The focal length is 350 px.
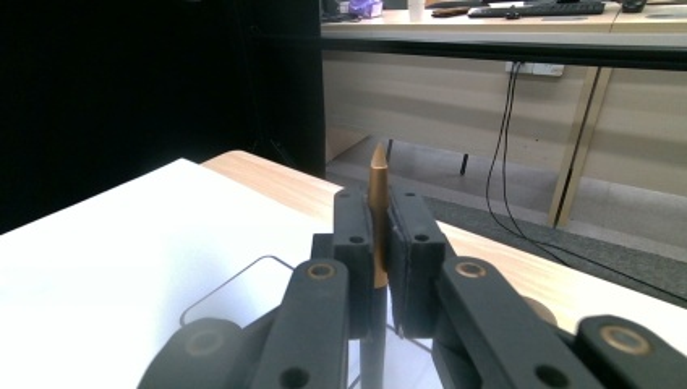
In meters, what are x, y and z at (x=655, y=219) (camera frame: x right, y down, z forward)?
(1.227, 0.102, 1.372)

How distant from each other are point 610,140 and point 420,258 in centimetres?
138.3

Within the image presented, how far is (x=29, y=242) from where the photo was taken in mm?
421

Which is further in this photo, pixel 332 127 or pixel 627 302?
pixel 332 127

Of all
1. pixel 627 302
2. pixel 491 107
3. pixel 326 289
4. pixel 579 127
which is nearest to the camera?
pixel 326 289

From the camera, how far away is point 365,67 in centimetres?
158.4

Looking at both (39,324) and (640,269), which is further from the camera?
(640,269)

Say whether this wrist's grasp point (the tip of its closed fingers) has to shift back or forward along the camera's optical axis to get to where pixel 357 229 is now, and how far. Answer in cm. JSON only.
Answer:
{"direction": "back", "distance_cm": 2.7}

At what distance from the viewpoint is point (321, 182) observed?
1.746 feet

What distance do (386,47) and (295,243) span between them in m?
0.861

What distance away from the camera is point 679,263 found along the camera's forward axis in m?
1.191

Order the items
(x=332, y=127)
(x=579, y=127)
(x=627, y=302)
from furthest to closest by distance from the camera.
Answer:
(x=332, y=127), (x=579, y=127), (x=627, y=302)

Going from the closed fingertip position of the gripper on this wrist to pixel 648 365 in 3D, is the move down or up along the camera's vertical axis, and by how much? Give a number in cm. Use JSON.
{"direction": "down", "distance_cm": 1.7}

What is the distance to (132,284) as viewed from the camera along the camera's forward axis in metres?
0.344

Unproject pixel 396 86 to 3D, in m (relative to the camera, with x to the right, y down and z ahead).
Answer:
(0.232, -0.466, 1.533)

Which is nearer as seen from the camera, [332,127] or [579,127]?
[579,127]

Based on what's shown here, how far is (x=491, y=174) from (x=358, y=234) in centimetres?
183.9

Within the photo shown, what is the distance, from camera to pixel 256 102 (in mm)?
1515

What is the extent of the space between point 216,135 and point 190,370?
154.4cm

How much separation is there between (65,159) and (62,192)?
10.0 cm

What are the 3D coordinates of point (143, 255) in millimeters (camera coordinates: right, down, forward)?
(-217, 67, 381)

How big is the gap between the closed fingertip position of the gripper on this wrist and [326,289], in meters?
0.050

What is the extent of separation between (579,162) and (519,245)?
0.360 meters

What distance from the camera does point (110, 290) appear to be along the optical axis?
33.9 centimetres

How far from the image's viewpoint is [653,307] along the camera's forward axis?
297mm

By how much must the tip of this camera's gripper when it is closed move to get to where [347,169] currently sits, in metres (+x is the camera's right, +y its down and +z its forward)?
(0.017, -0.141, 1.846)

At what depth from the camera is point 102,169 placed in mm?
1132
